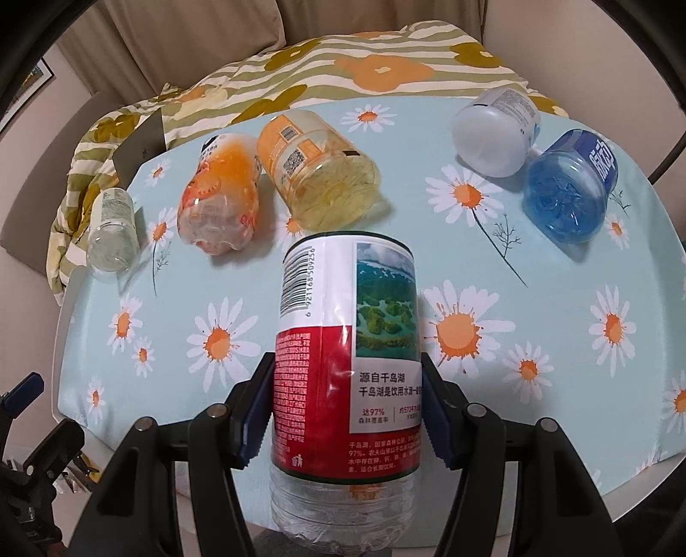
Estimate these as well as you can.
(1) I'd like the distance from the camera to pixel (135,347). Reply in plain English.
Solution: Estimated at 0.178 m.
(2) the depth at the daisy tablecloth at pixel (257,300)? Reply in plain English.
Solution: About 0.170 m.
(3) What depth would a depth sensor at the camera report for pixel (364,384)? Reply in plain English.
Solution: Around 0.080 m.
